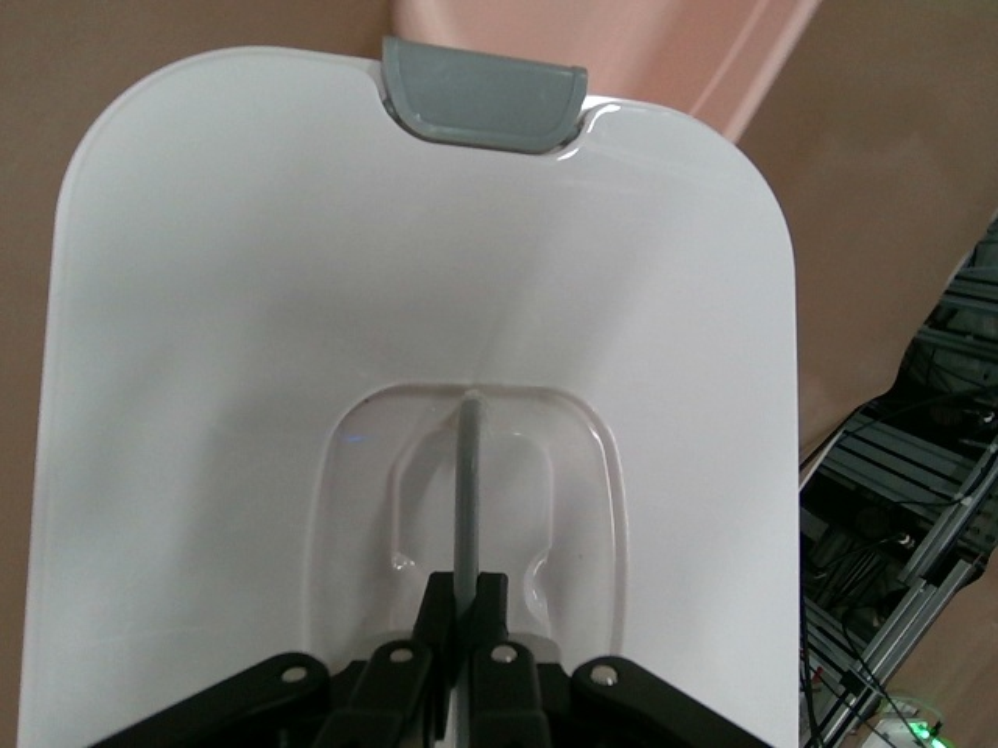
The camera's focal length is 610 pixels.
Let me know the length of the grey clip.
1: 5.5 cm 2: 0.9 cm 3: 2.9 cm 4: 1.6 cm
1
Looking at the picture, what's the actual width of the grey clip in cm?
2.5 cm
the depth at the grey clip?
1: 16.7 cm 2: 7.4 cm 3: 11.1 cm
1
